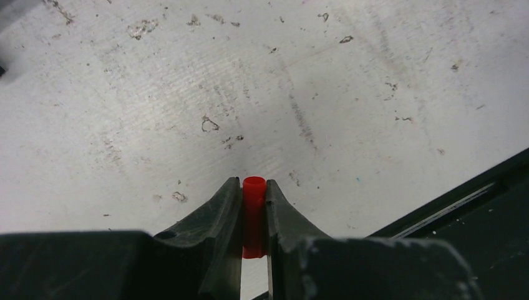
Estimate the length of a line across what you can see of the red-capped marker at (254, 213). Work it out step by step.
Physical size ≈ 3.9 cm
Endpoints: (254, 176), (254, 257)
Size in pixels = 257 - 176 = 81 px
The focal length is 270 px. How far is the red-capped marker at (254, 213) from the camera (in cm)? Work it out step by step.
Depth = focal length · physical size / size in pixels = 270 · 3.9 / 81 = 13.0 cm
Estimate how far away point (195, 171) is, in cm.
20.5
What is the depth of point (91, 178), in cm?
19.6
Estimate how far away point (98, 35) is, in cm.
18.1
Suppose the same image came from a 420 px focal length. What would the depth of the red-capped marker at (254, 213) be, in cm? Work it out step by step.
Depth = focal length · physical size / size in pixels = 420 · 3.9 / 81 = 20.2 cm
